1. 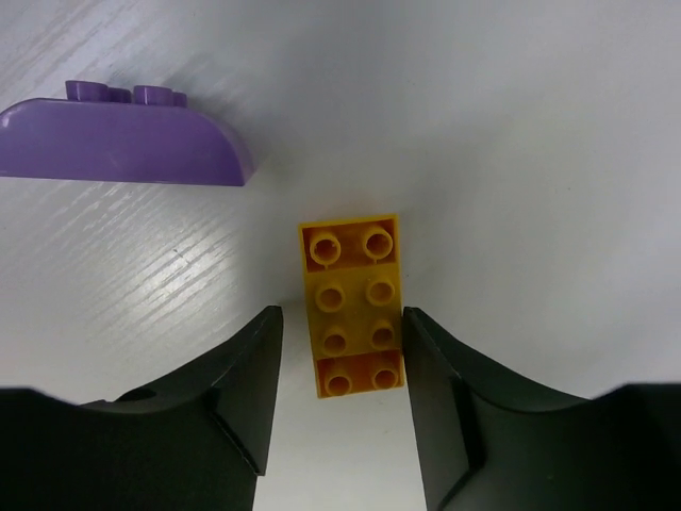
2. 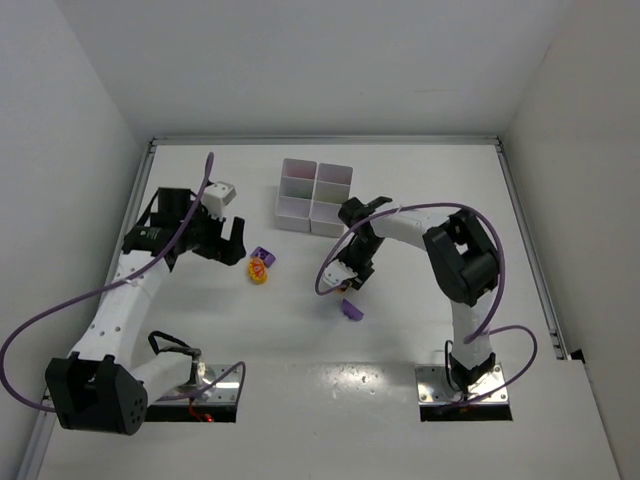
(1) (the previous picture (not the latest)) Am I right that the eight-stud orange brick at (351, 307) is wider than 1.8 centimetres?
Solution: Yes
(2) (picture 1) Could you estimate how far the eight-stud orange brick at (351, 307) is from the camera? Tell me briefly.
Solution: Roughly 13.7 centimetres from the viewpoint.
